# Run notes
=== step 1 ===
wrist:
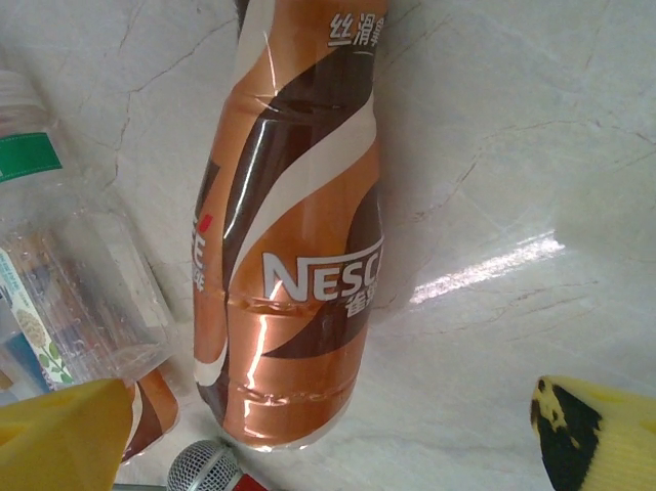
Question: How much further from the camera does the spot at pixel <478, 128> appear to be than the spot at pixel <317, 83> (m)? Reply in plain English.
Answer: The spot at pixel <478, 128> is farther by 0.021 metres.

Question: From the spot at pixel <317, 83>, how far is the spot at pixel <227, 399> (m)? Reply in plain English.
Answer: My estimate is 0.093 metres.

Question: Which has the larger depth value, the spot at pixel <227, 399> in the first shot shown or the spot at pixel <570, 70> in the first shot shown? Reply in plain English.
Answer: I'd go with the spot at pixel <227, 399> in the first shot shown.

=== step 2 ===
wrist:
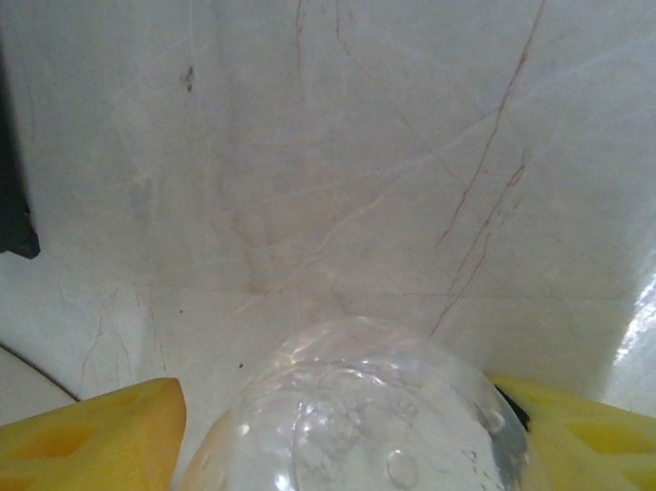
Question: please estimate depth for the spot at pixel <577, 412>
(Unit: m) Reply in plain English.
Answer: Looks like 0.071 metres.

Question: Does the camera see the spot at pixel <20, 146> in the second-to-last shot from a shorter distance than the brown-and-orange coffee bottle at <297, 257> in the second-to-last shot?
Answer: No

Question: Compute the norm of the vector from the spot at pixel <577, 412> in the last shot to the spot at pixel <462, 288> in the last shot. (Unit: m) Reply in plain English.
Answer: I'd say 0.029 metres.

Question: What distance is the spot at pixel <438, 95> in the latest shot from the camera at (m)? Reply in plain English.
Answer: The depth is 0.066 metres.

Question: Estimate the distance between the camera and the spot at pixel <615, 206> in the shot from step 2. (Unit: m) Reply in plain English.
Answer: The depth is 0.066 metres.

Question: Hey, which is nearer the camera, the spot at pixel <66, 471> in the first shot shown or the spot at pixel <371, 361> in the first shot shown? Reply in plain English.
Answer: The spot at pixel <66, 471> in the first shot shown, it seems.

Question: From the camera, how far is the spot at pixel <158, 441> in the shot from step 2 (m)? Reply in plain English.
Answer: The depth is 0.080 metres.

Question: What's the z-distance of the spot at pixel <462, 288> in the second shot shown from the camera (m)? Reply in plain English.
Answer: The camera is 0.081 metres from the spot at pixel <462, 288> in the second shot shown.

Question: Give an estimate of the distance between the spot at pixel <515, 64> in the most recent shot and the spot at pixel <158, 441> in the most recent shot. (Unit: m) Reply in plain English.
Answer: About 0.094 metres, straight-line.

